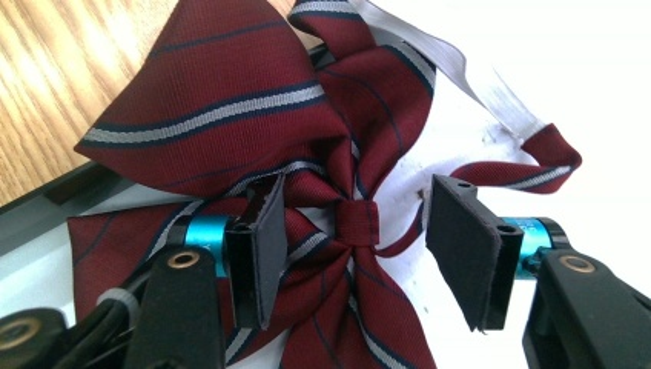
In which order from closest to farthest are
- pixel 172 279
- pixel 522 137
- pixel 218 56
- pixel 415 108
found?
1. pixel 172 279
2. pixel 218 56
3. pixel 415 108
4. pixel 522 137

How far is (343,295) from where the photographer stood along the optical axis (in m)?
0.113

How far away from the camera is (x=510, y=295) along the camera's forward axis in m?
0.071

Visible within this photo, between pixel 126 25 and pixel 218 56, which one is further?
pixel 126 25

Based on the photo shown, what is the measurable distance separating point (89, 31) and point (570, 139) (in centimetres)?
19.6

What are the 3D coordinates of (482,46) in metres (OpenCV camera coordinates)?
(0.070, -0.060, 0.146)

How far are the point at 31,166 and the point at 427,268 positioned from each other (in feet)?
0.462

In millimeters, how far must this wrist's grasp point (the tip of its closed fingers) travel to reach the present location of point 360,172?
10

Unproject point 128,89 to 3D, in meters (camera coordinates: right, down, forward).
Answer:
(-0.046, -0.022, 0.078)

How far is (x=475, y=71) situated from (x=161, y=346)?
110 mm

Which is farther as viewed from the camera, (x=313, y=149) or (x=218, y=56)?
(x=313, y=149)

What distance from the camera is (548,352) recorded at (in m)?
0.064

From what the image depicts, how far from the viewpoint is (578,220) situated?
0.459 ft

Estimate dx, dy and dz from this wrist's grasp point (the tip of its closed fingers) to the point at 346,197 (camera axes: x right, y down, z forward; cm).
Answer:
(-0.3, -0.2, 0.0)

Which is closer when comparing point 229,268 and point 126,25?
point 229,268

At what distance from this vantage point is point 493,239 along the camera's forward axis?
0.068m

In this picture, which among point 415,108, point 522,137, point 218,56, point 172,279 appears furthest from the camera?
point 522,137

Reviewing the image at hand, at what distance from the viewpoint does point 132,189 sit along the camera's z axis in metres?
0.116

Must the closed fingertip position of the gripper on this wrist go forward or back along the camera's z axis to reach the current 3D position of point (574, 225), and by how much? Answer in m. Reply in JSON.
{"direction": "forward", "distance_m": 0.027}

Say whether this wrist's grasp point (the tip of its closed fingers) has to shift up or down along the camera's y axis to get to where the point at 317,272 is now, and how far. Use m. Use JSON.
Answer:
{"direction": "down", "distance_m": 0.024}

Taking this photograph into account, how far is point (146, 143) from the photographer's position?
0.083m

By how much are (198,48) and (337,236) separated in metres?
0.069

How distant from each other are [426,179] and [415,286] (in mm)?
42

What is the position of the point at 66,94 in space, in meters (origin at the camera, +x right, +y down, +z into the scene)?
(-0.086, -0.030, 0.111)

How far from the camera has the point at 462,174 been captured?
10.0 cm

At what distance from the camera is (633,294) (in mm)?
59

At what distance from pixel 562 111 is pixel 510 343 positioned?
0.335 feet
